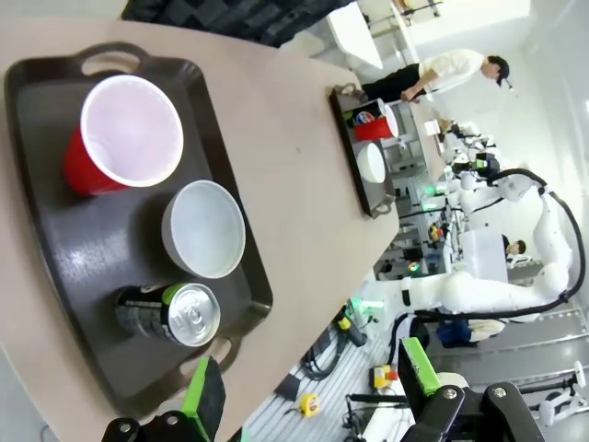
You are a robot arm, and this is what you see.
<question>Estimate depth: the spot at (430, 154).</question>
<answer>around 8.4 feet</answer>
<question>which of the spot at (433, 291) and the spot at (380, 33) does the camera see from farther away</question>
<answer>the spot at (380, 33)</answer>
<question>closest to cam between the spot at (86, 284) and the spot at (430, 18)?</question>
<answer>the spot at (86, 284)</answer>
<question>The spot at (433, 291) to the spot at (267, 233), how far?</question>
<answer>around 2.4 feet</answer>
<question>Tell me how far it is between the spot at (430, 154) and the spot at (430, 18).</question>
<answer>around 7.4 feet</answer>
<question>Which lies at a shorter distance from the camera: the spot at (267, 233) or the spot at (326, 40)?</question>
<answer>the spot at (267, 233)</answer>
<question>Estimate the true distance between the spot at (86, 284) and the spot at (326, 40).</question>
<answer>around 4.2 feet</answer>
